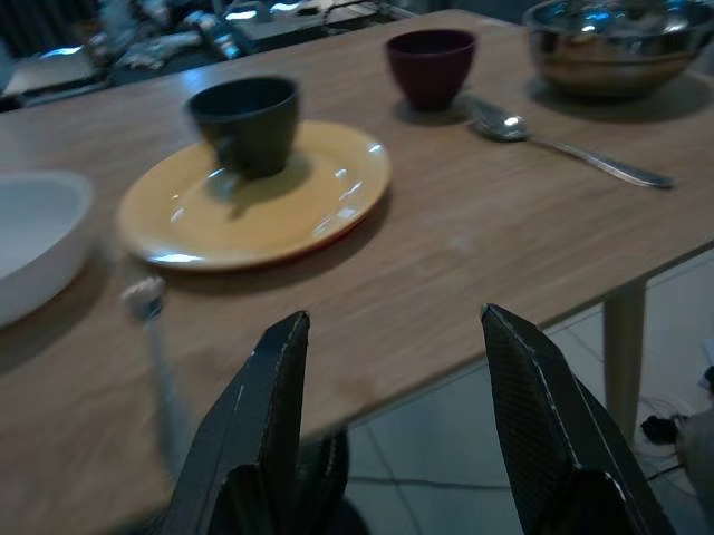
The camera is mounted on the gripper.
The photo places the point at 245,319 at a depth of 257 millimetres.
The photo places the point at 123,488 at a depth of 188 millimetres.
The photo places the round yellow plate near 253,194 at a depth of 355 millimetres.
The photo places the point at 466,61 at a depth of 436 millimetres.
